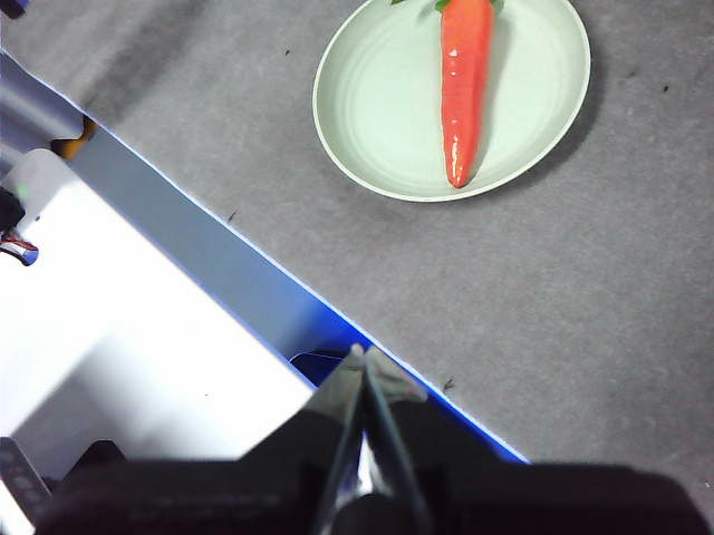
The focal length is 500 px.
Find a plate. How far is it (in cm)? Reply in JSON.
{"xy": [379, 105], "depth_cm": 40.0}
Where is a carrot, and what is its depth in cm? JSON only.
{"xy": [466, 83], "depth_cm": 34.9}
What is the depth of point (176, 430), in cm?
38.3
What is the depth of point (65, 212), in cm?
50.0
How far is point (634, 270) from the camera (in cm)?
31.2
